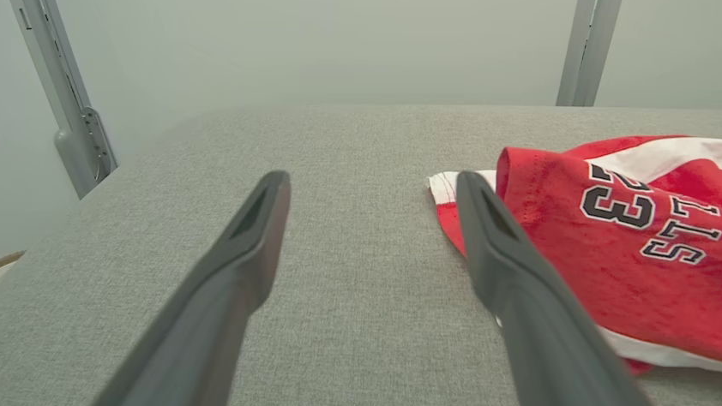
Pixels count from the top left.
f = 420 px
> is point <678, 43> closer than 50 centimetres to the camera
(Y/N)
N
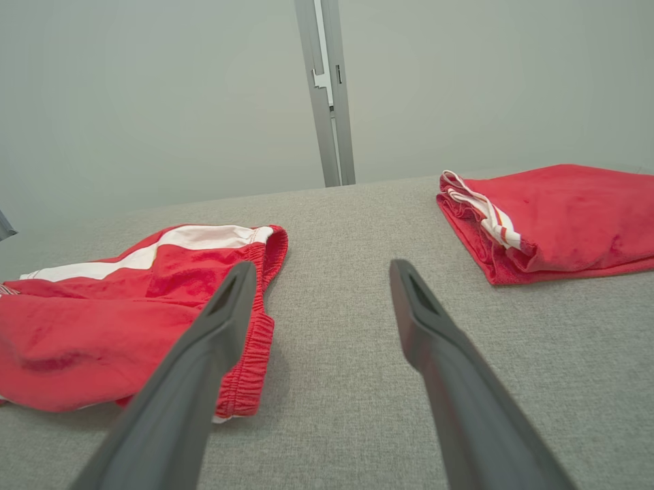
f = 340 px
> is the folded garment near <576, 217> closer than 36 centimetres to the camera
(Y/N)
Y
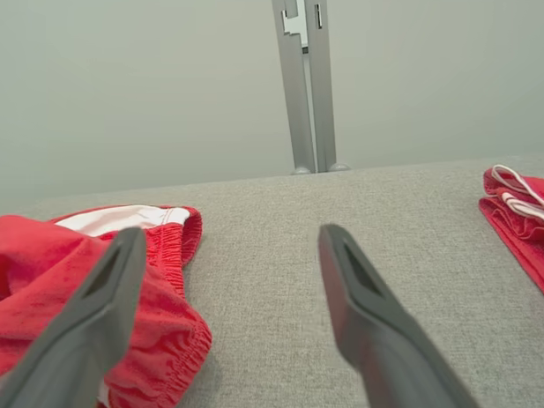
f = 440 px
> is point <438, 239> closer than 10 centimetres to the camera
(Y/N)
N
